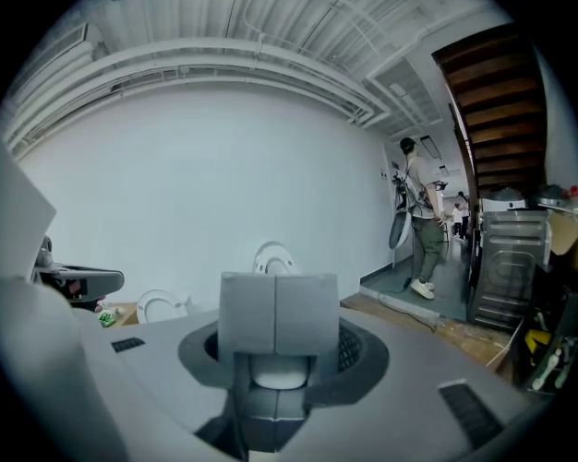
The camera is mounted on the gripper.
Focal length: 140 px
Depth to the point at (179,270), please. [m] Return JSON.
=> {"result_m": 0.844}
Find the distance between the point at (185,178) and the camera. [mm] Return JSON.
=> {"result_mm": 865}
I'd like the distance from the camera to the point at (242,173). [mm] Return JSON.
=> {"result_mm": 1048}
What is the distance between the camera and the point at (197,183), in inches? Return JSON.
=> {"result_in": 35.6}
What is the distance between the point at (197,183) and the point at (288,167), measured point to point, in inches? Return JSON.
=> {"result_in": 30.8}
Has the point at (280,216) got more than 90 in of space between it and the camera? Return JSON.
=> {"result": false}
